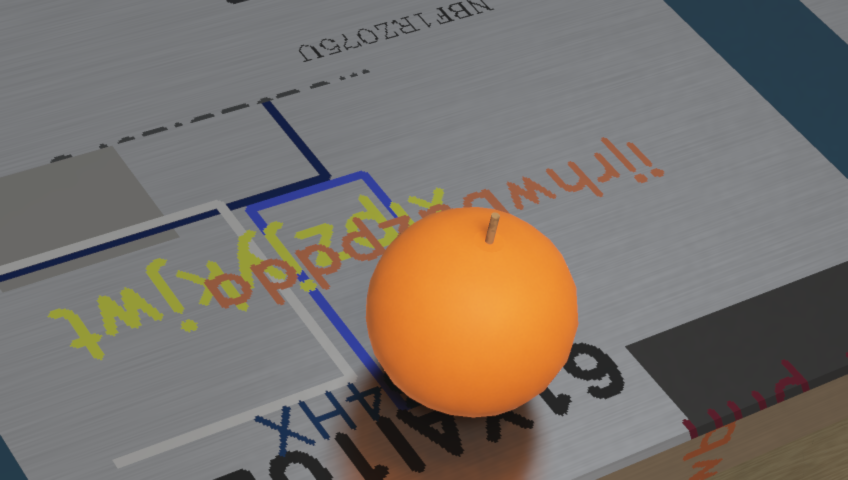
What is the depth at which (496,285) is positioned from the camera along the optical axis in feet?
1.991

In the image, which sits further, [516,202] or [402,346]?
[516,202]

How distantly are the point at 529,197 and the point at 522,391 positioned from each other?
116 millimetres

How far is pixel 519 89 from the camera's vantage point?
760 mm

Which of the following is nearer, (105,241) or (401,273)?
(401,273)

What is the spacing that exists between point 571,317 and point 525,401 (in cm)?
2.8

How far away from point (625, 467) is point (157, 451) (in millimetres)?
139

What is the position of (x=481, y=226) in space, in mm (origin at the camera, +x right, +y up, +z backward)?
(17, 4, -620)

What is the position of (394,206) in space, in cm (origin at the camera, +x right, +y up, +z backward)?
(-1.0, 1.1, -70.6)

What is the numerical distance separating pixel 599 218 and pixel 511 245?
0.350ft

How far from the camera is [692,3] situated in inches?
32.04

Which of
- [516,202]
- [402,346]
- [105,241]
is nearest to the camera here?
[402,346]

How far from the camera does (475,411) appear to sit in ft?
2.040

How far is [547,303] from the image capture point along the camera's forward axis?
613mm

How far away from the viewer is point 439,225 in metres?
0.622

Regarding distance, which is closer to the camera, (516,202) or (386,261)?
(386,261)

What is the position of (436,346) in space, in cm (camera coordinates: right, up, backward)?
(0.4, -3.0, -60.7)

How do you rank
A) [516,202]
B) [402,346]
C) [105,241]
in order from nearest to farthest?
1. [402,346]
2. [105,241]
3. [516,202]

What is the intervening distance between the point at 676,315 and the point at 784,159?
9.5 cm

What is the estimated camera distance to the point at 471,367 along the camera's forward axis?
1.994 feet

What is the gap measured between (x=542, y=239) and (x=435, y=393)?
0.055 meters

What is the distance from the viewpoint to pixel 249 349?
65.0 cm

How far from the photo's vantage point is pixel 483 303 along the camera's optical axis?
605 millimetres
